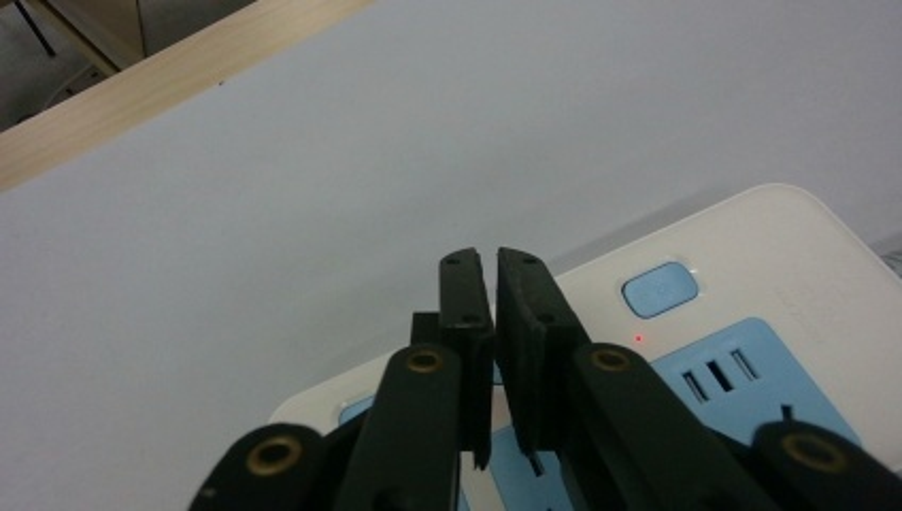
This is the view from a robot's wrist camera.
How wide is the blue button where the fingers would close on it, in inches? Answer: 0.4 inches.
Estimate the camera's range to the strip. Give it in inches. Answer: 4.6 inches.
Camera distance of the blue button, in inches? Answer: 4.8 inches.
Compute the depth of the small red light in camera coordinates. Give it in inches. Answer: 4.6 inches.
How long does the blue button measure from end to end, in inches? Answer: 0.7 inches.
